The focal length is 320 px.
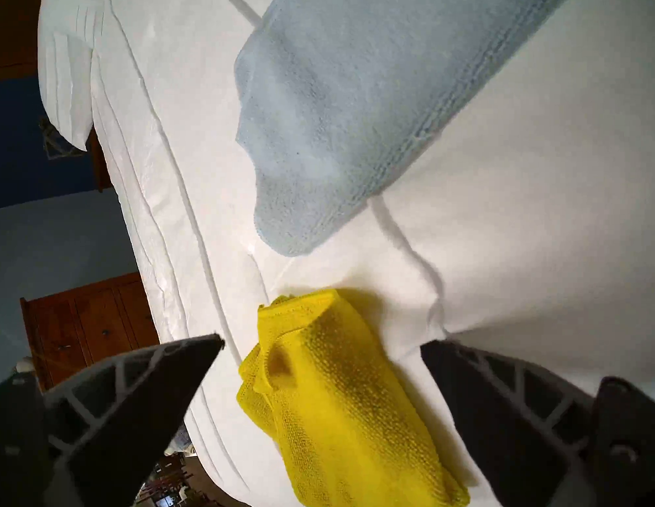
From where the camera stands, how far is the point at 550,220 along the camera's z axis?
9.5 centimetres

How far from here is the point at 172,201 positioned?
0.464m

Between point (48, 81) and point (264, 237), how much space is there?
1407 millimetres

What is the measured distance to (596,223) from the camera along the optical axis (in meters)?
0.085

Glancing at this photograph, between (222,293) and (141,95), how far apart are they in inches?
16.29

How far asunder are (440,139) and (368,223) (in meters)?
0.051

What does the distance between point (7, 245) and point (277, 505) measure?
2.585 meters

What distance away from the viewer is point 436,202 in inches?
4.89

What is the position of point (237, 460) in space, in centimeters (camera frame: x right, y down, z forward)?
(-12.1, 28.3, 40.3)

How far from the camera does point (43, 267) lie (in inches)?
72.05

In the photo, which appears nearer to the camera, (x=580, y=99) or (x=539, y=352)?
(x=580, y=99)

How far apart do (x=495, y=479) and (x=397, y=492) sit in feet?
0.313

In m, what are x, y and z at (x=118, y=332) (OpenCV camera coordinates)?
(-1.055, 0.398, 1.491)

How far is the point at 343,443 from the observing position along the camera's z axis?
0.574 feet

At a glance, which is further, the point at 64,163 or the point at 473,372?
the point at 64,163

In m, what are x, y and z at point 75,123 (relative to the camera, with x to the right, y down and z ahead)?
(-1.010, -0.526, 1.112)

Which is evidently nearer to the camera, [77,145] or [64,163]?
[77,145]

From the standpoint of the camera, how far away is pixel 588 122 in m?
0.081

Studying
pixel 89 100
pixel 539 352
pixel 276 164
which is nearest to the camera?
pixel 539 352

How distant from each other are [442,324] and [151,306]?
2.968 feet

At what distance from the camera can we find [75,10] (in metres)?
0.694

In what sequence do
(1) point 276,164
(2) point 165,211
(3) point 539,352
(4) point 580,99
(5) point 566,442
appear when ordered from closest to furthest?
(5) point 566,442 < (4) point 580,99 < (3) point 539,352 < (1) point 276,164 < (2) point 165,211

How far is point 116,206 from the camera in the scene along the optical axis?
2312 mm
